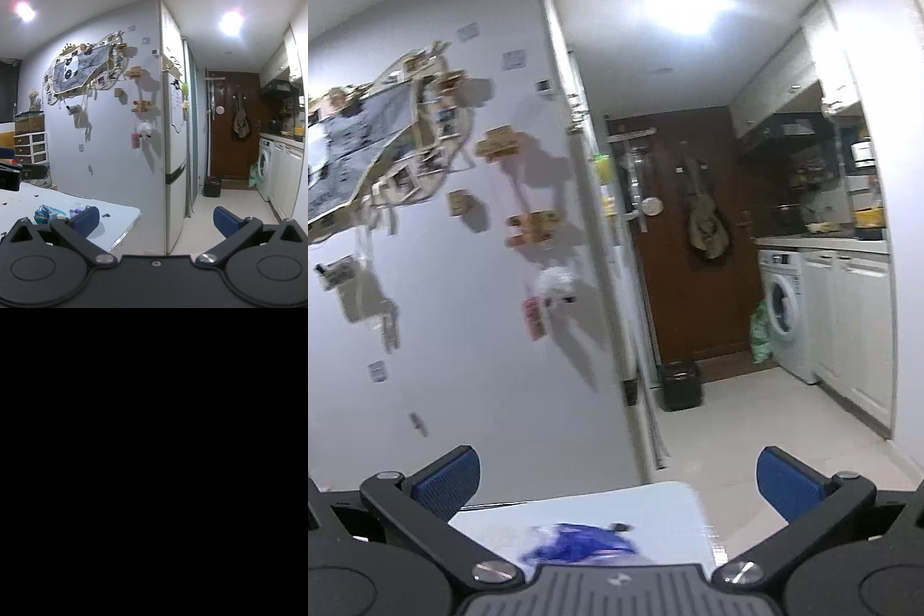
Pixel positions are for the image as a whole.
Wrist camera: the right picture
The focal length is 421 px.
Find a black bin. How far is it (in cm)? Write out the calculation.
Position in the image: (681, 387)
Endpoints: (678, 361), (682, 410)
Span in the image = √((682 - 678)² + (410 - 361)²) = 49 px
True span ≈ 31.3 cm
Depth = focal length × true span / span in the image = 421 × 31.3 / 49 = 268.9 cm
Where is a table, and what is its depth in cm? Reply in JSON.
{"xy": [676, 510], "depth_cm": 47.6}
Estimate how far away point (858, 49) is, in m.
1.01
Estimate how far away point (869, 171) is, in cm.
136.2
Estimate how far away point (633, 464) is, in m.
1.12
